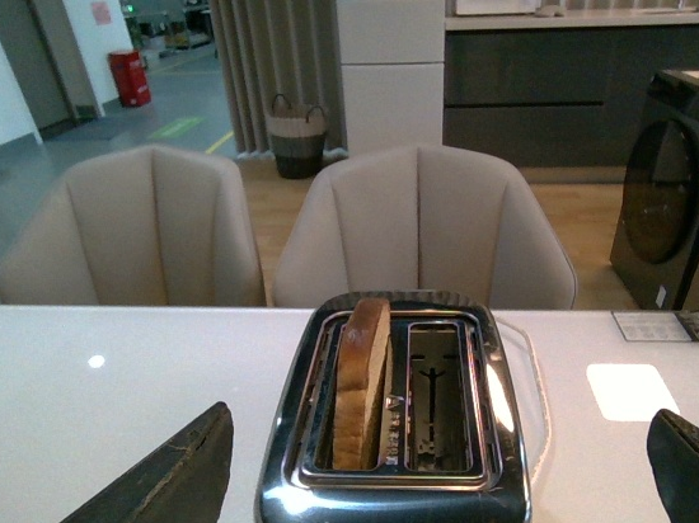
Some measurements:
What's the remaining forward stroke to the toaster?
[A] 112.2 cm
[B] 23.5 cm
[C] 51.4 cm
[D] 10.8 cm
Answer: [D]
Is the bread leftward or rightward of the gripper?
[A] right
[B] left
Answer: [B]
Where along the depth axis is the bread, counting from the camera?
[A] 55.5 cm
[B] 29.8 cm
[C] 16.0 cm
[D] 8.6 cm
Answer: [B]
